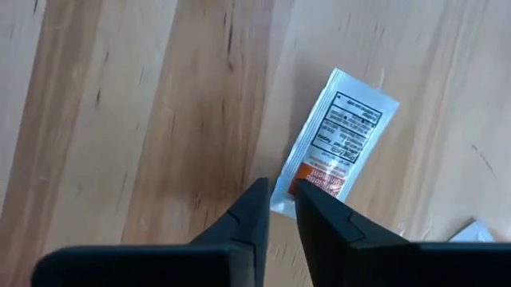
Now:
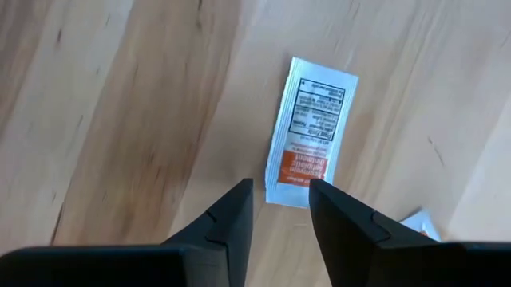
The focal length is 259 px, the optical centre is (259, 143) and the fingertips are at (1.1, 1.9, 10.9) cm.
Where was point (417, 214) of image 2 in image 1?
[472, 224]
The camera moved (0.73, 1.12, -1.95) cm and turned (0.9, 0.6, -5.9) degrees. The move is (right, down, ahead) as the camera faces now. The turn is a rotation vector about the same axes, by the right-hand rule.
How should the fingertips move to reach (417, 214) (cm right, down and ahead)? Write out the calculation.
Match in image 1: (472, 224)
Lens distortion: small
Without the rotation = (472, 224) rotated by (-0.9, -0.6, 5.9) degrees = (459, 249)
Parallax in x = 459 - 417 = 42 px
Pixels from centre = 459 - 259 = 200 px
Depth = (focal length * move right - pixels from centre * move ahead) / parallax = (259 * 0.73 - 200 * (-1.95)) / 42 = (189.07 - (-390)) / 42 = 579.07 / 42 = 13.8 cm
Right of the camera = (x - centre x) * depth / focal length = (417 - 259) * 13.8 / 259 = 8.4 cm
Down from the camera = (y - centre y) * depth / focal length = (214 - 143) * 13.8 / 259 = 3.8 cm
From the fingertips = (right, down, depth) - fingertips = (8.4, 3.8, 13.8) - (1.1, 1.9, 10.9) = (7.3, 1.9, 2.9) cm
Would closing now pinch that exact spot? no
